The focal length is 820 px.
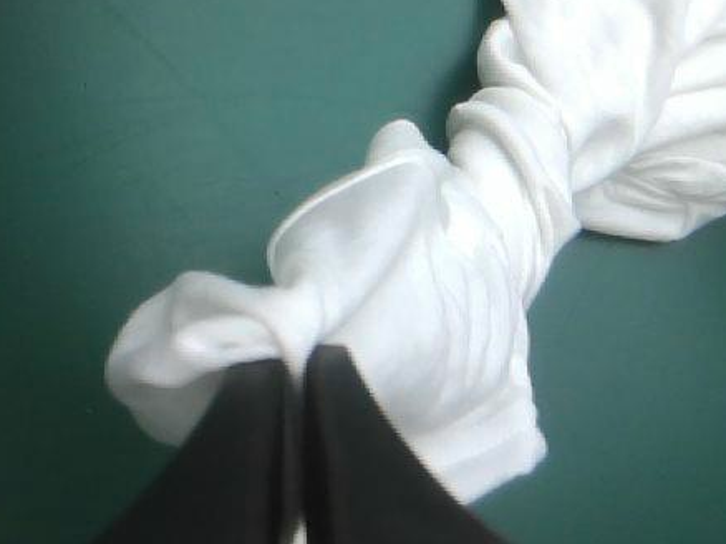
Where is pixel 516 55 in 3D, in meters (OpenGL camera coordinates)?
(0.069, 0.097, -0.368)

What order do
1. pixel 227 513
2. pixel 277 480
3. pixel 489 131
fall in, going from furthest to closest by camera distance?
pixel 489 131
pixel 277 480
pixel 227 513

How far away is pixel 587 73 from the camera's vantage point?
36.0 cm

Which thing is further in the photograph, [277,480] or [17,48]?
[17,48]

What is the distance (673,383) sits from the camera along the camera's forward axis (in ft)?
1.321

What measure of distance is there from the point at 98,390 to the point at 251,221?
0.316 feet

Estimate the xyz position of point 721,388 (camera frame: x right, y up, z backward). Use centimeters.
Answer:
(16.5, -5.3, -40.8)

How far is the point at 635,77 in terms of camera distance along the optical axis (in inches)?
14.25

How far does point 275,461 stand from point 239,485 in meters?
0.013

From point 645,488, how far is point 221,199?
0.229 m

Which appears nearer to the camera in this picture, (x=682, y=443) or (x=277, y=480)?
(x=277, y=480)

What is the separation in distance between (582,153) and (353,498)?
0.996 feet

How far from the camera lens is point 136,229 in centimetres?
35.1

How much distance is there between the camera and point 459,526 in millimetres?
77

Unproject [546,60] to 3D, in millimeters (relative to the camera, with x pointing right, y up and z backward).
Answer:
(80, 93, -361)

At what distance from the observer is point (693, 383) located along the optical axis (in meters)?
0.405

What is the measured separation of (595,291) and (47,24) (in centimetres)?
28.1

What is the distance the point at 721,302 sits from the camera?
414 mm

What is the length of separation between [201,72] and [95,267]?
0.331 feet

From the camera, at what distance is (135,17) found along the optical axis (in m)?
0.361

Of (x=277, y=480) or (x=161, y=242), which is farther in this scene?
(x=161, y=242)

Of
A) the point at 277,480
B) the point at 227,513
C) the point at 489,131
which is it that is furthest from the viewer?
the point at 489,131

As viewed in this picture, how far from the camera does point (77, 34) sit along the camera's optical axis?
35.4 cm
